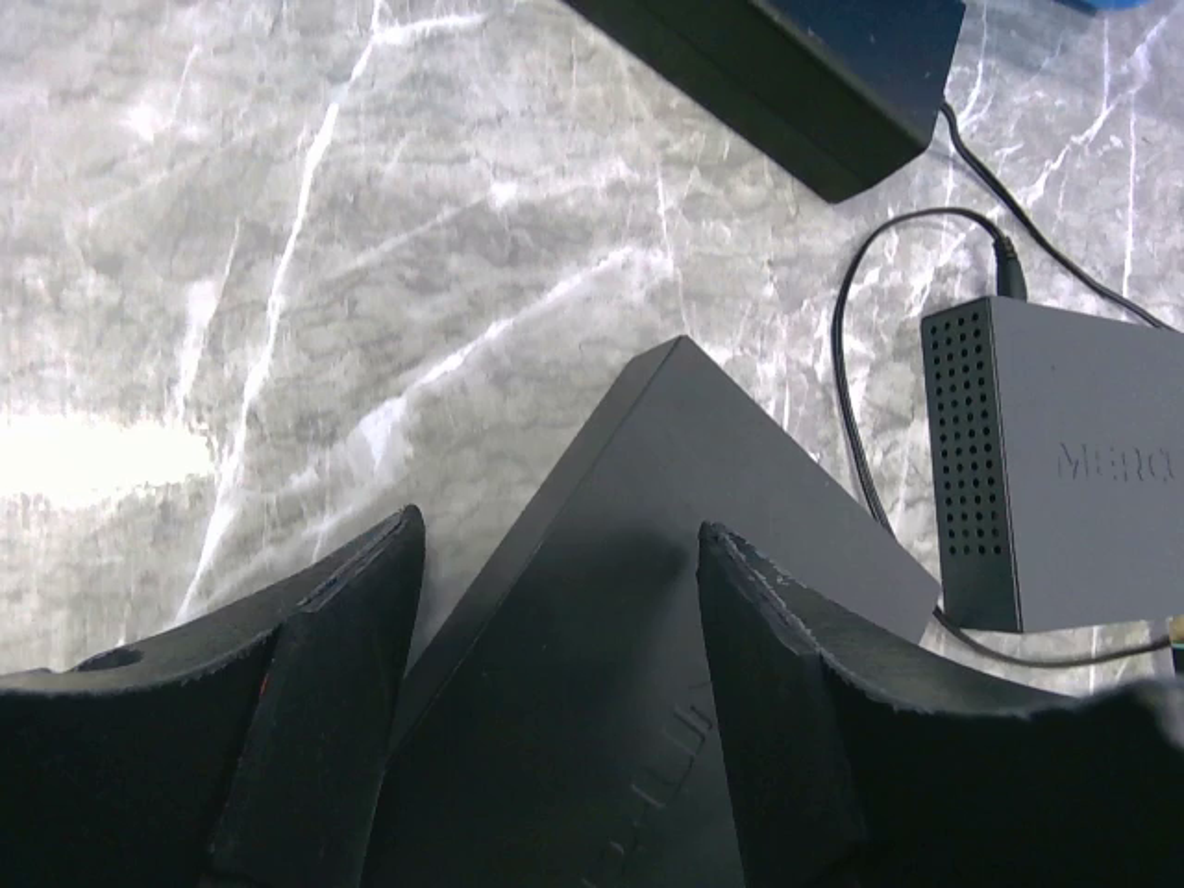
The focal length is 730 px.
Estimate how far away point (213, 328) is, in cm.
14.4
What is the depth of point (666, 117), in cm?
20.1
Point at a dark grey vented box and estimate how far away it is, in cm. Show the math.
Location: (1055, 406)
Opposite edges: (1052, 309), (1052, 628)
Size in the image = 628 − 309 = 319 px
Physical size ≈ 9.8 cm
Depth = focal length × physical size ÷ size in the image = 730 × 9.8 ÷ 319 = 22.4 cm
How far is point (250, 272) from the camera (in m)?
0.148
